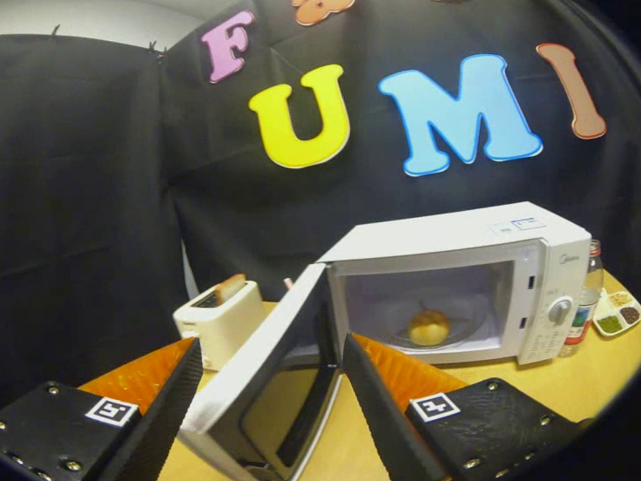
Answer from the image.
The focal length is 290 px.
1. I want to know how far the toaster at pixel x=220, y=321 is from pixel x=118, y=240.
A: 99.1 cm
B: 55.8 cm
B
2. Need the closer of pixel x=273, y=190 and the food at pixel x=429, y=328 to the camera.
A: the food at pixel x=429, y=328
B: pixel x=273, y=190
A
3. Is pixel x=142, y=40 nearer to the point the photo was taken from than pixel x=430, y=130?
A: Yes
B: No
B
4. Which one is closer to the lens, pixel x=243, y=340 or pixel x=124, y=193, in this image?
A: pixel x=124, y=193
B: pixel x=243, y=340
B
